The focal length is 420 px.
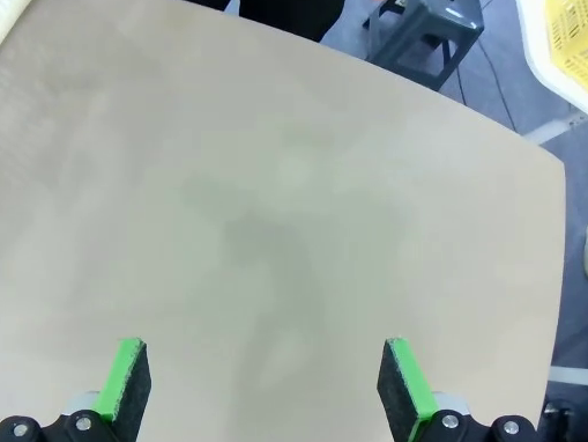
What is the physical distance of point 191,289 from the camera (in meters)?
0.389

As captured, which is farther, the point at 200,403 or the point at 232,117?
the point at 232,117

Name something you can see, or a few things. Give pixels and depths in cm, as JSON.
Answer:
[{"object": "grey stool", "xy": [432, 22], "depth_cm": 117.7}]

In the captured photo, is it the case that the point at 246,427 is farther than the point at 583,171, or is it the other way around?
the point at 583,171

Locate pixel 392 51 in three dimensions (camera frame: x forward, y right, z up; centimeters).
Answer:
(135.3, 34.6, 59.1)

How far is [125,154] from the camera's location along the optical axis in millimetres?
398

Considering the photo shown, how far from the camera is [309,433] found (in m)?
0.387

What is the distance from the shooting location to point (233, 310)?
15.53 inches

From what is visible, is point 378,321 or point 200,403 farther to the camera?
point 378,321

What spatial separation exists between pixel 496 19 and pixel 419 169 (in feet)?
5.850

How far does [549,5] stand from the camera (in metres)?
0.593

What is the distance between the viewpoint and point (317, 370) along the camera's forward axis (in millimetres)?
402

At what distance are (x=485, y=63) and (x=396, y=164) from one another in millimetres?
1517

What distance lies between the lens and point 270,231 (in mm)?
418

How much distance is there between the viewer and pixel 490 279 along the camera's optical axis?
47.2cm

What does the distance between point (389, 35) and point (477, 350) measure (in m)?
1.178

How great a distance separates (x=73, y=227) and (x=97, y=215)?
28mm

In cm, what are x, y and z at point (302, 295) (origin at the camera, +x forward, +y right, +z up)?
(41.3, 0.8, -7.4)
